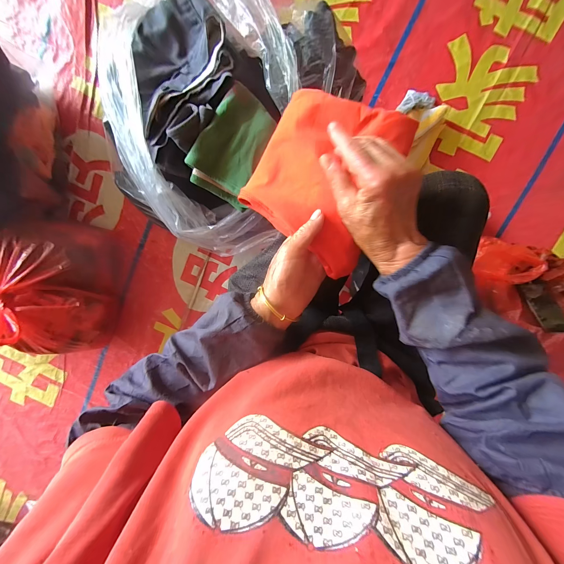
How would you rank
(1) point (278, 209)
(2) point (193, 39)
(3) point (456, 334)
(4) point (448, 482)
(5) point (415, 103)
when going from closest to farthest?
(4) point (448, 482), (3) point (456, 334), (1) point (278, 209), (2) point (193, 39), (5) point (415, 103)

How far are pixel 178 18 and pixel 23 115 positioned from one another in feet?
1.868

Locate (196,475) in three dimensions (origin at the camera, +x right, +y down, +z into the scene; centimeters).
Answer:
(-5.7, 13.0, 16.3)

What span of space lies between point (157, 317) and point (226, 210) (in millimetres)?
523

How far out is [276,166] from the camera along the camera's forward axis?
304 mm

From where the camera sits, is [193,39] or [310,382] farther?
[193,39]

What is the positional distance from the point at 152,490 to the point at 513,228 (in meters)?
1.069

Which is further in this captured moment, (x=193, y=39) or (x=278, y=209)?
(x=193, y=39)

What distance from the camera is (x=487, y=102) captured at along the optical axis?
706 mm

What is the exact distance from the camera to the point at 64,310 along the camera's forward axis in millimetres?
644

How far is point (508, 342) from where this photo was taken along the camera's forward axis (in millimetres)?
225

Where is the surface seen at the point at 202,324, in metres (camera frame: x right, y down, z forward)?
(-0.096, 0.052, 0.295)

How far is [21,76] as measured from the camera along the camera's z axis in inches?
27.59

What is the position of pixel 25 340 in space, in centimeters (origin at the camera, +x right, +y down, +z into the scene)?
(-69.2, 15.6, 65.3)

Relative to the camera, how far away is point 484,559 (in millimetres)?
132

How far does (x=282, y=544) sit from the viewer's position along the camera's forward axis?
138 mm

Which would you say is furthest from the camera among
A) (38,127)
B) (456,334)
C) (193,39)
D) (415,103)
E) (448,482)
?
(38,127)

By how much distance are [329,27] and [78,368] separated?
1283 millimetres

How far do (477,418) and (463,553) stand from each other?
0.134 metres

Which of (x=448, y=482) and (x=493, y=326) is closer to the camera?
(x=448, y=482)

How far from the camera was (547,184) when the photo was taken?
0.717 m

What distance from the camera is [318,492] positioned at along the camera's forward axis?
0.510ft

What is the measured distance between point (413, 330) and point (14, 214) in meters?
1.025
